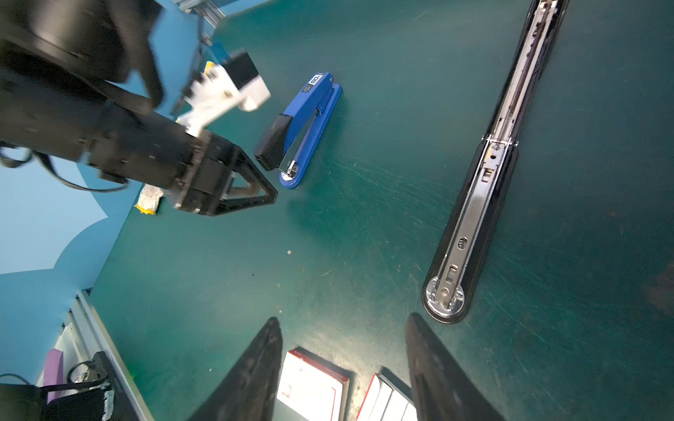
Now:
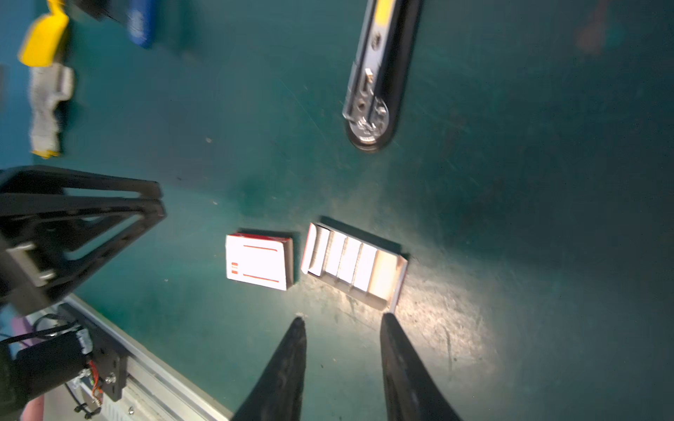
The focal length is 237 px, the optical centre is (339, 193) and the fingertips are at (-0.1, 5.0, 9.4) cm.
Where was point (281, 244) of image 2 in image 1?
[340, 384]
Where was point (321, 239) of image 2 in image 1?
[381, 395]
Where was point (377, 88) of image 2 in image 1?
[459, 280]
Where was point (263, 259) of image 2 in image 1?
[317, 393]
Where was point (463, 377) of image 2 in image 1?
out of view
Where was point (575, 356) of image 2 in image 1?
out of view
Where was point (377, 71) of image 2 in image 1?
[461, 267]
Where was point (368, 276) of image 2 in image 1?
out of view
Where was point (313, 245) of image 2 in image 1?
[373, 400]
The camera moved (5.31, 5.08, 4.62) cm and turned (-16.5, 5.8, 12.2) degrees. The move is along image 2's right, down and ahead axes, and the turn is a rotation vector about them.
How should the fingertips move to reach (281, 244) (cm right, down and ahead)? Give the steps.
Match in image 1: (340, 384)
Lens distortion: small
With the camera's turn undone = (340, 384) rotated by (16.5, -5.8, -12.2) degrees = (345, 289)
Parallax in x = 345 - 281 = 64 px
Pixels from centre = 345 - 339 = 6 px
Depth = (focal length * move right - pixels from centre * move ahead) / parallax = (237 * 5.31 - 6 * 4.62) / 64 = (1258.47 - 27.72) / 64 = 1230.75 / 64 = 19.2 cm
Right of the camera ≈ -4.7 cm
Down from the camera ≈ 3.9 cm
From the fingertips = (right, down, depth) - fingertips = (-4.7, 3.9, 19.2) - (-0.1, 5.0, 9.4) = (-4.6, -1.1, 9.8) cm
Between the fingers? no
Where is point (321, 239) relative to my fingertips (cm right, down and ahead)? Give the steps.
Match in image 1: (381, 395)
Lens distortion: small
With the camera's turn undone = (381, 395) rotated by (16.5, -5.8, -12.2) degrees = (380, 288)
Parallax in x = 380 - 321 = 59 px
Pixels from centre = 380 - 339 = 41 px
Depth = (focal length * move right - pixels from centre * move ahead) / parallax = (237 * 5.31 - 41 * 4.62) / 59 = (1258.47 - 189.42) / 59 = 1069.05 / 59 = 18.1 cm
Right of the camera ≈ -1.3 cm
Down from the camera ≈ 3.3 cm
From the fingertips = (right, down, depth) - fingertips = (-1.3, 3.3, 18.1) - (-0.1, 5.0, 9.4) = (-1.2, -1.7, 8.7) cm
Between the fingers? no
